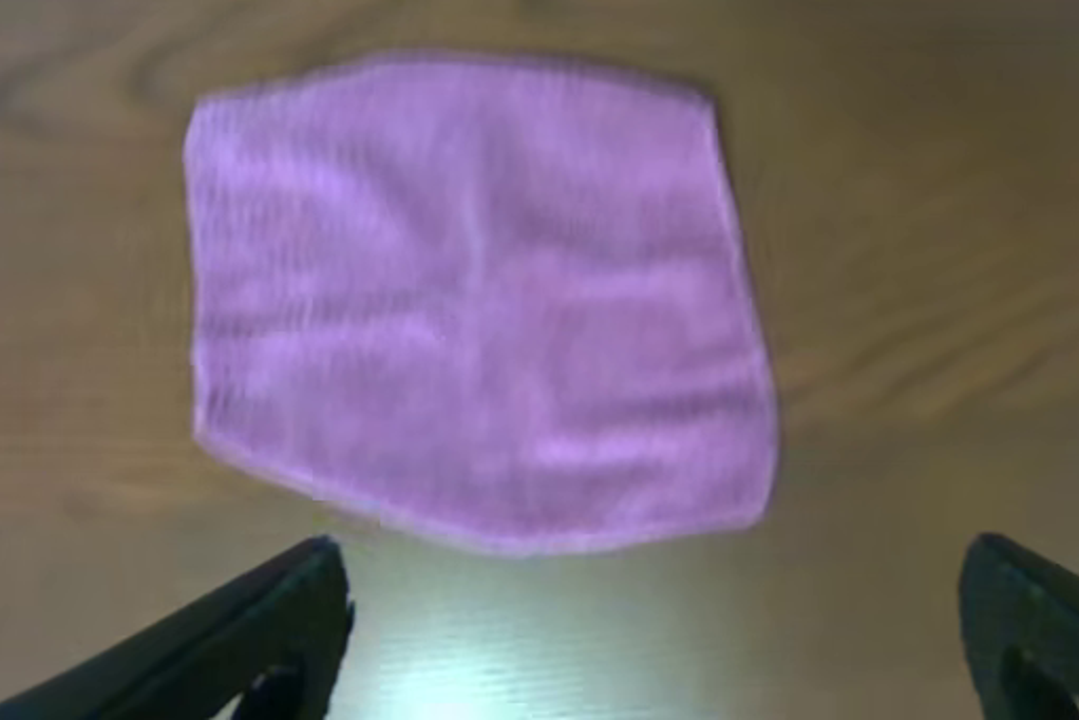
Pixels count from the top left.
- Let's figure out how wide the cloth is.
- About 311 millimeters
